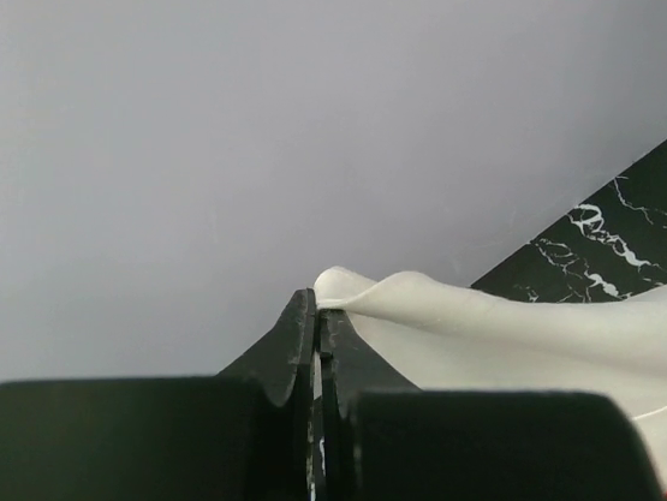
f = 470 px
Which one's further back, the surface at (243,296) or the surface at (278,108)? The surface at (243,296).
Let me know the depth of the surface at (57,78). Around 0.253 m.
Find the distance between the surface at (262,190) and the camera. Around 0.342 m.
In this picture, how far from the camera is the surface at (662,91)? Around 0.414 m.
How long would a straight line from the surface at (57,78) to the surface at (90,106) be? Around 0.022 m.
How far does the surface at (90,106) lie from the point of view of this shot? Around 0.267 m.
